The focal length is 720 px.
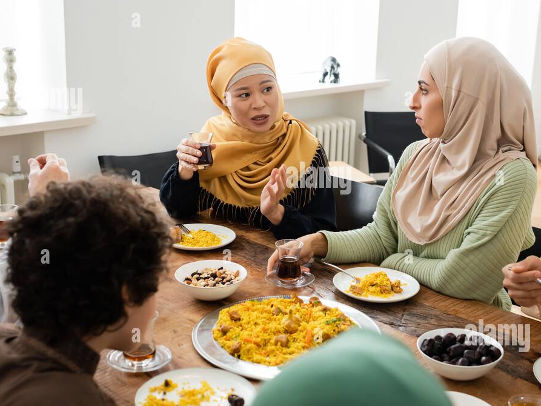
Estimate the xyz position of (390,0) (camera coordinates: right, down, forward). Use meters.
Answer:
(0.87, -1.47, 5.14)

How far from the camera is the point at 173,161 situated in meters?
3.99

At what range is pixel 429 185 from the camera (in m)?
2.34

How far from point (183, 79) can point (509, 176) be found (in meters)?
2.45

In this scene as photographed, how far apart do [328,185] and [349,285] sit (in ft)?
2.58

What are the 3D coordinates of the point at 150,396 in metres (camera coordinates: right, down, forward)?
(-0.24, 0.39, 1.44)

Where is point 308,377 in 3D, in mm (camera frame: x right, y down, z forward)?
(39, 182, 741)

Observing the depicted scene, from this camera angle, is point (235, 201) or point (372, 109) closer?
point (235, 201)

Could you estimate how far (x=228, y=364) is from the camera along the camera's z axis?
160 centimetres

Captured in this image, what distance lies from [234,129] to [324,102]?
2497mm

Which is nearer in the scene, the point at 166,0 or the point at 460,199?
the point at 460,199

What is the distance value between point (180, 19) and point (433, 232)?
7.74 ft

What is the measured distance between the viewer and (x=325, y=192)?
9.01ft

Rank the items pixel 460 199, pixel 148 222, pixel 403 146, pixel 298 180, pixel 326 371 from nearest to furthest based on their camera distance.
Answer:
pixel 326 371
pixel 148 222
pixel 460 199
pixel 298 180
pixel 403 146

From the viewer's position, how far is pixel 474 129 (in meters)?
2.20

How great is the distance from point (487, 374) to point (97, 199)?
3.07 ft

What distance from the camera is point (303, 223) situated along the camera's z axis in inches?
100

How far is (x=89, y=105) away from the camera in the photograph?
148 inches

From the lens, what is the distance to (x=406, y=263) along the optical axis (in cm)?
222

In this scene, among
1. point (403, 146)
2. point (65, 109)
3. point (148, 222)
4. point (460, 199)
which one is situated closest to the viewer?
point (148, 222)

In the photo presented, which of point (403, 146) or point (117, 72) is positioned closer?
point (117, 72)

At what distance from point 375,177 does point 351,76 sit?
86 cm

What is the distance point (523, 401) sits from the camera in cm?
137
